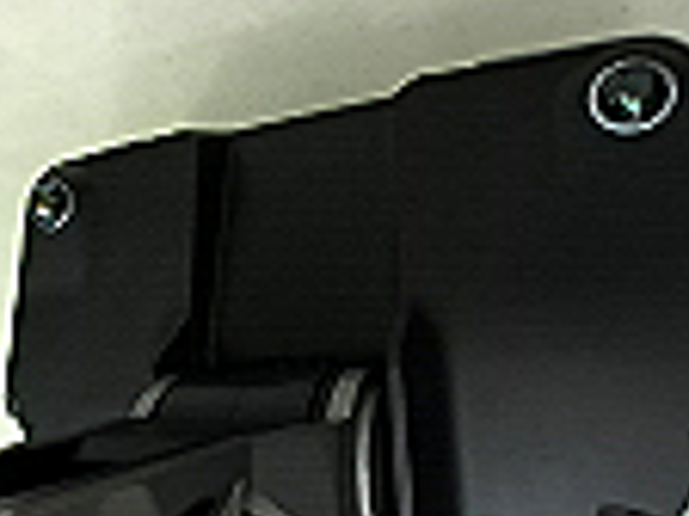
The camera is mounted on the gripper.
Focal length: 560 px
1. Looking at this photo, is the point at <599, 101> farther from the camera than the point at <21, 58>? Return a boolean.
False
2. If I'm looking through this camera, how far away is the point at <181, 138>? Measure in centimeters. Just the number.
53.5
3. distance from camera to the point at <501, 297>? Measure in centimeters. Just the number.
39.5
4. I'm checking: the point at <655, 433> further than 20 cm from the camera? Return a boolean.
True
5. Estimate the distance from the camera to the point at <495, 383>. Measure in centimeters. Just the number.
38.4
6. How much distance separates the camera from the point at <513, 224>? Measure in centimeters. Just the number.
40.3
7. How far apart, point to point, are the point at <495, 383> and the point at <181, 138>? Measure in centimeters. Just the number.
36.3
